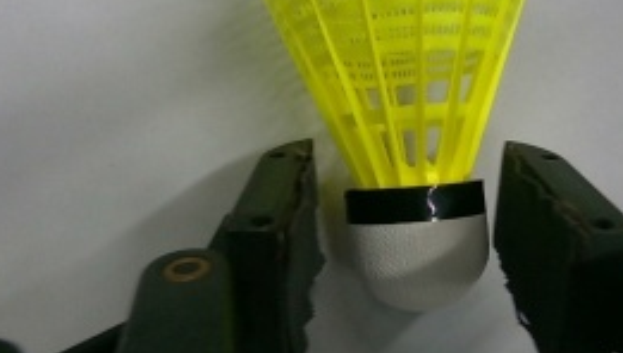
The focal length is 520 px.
Tell me if pixel (430, 175) is nearer to the camera than 3.7 cm. True or false?
false
What is the true 3D distance from pixel (483, 151) to pixel (325, 318) in cm? Leave out the unit.
5.4
Distance, pixel (430, 175) to pixel (586, 60) in cm? Leave out the unit.
8.1
Pixel (273, 223) further away than pixel (586, 60)? True or false?
false
how much farther is pixel (483, 151) compared to pixel (576, 308)
(in cm) Leave out the unit.
5.4
What's the range from the camera to pixel (492, 306) in cm? Leave out the unit.
11.3
Is pixel (325, 318) more distant from the camera than 4 cm? True or false?
true
